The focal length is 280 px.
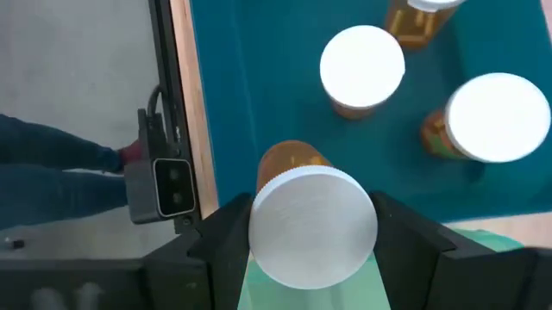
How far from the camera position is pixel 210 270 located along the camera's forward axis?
0.062 meters

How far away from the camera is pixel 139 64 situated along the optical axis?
1.156 m

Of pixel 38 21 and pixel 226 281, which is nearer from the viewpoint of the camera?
pixel 226 281

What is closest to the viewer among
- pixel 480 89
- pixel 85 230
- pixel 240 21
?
pixel 480 89

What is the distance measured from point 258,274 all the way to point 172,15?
0.249 metres

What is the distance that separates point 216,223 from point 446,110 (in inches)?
5.13

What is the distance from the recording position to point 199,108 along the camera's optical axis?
0.254 meters

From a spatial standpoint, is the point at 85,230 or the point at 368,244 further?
the point at 85,230

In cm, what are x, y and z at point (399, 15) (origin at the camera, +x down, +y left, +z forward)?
(-8.8, -7.6, 17.3)

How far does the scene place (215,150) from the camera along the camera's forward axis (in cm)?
17.1

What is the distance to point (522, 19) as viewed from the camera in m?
0.147

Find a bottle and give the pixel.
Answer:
[311,221]

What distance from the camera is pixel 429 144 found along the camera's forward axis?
0.190m

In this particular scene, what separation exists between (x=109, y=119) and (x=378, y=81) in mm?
1298

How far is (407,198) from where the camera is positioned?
0.680 feet

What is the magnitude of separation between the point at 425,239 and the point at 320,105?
0.562ft

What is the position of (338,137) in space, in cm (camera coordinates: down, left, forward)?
(-1.5, -4.8, 22.2)

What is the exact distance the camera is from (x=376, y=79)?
146 millimetres
